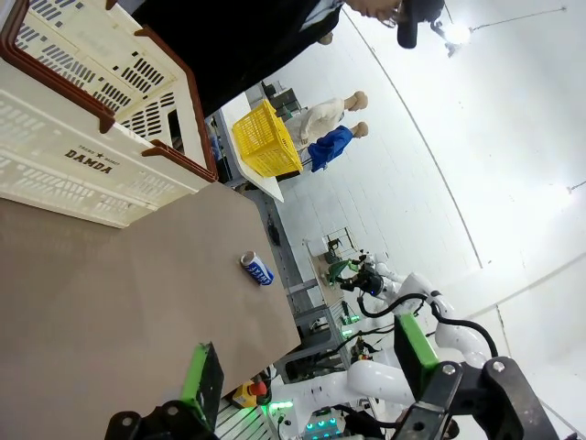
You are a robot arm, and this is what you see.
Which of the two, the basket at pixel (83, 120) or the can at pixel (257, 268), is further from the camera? The can
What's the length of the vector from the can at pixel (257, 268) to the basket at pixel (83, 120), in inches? ~32.5 inches
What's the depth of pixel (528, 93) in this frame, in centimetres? ~319.1 centimetres
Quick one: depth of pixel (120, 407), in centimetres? ~37.7 centimetres
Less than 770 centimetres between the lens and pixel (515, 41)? Yes
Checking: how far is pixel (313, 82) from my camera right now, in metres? ~4.242 metres
